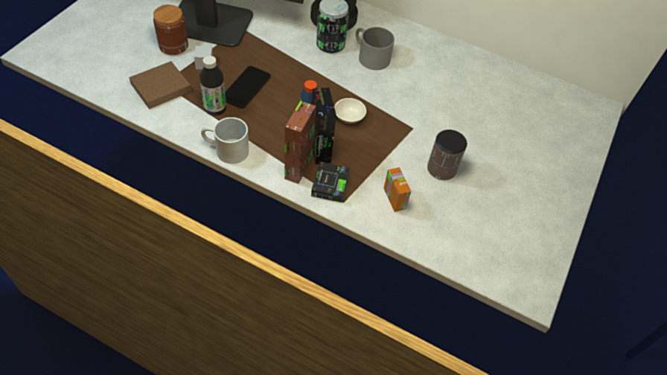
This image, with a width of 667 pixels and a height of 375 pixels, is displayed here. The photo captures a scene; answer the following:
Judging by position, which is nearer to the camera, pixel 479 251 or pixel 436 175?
pixel 479 251

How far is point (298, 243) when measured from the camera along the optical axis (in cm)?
232.5

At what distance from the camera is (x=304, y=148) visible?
4.414 feet

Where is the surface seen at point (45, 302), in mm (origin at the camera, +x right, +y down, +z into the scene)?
(-980, 392, 2028)

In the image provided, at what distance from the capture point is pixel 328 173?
1399mm

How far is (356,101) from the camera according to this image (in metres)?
1.551

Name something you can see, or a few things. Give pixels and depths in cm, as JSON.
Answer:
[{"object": "bowl", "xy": [350, 110], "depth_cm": 155.8}, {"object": "jar", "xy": [170, 30], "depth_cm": 156.5}, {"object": "can", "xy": [447, 154], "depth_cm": 136.9}, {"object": "box", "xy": [397, 189], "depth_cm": 133.2}]

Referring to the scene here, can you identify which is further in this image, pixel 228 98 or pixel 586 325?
pixel 586 325

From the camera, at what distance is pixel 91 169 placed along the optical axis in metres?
1.042

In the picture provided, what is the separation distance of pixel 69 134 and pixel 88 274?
127.6 centimetres

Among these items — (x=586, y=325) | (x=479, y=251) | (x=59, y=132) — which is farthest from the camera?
(x=59, y=132)

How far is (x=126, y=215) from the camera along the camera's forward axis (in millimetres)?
1072

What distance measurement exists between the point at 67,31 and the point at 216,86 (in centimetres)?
54.8

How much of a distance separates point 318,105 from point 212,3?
0.535 m

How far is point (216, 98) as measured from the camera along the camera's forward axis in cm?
147.2

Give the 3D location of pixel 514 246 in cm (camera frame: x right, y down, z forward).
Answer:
(41.0, 13.4, 135.2)

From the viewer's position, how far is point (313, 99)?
1.370m

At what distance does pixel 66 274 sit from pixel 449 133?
1077 mm
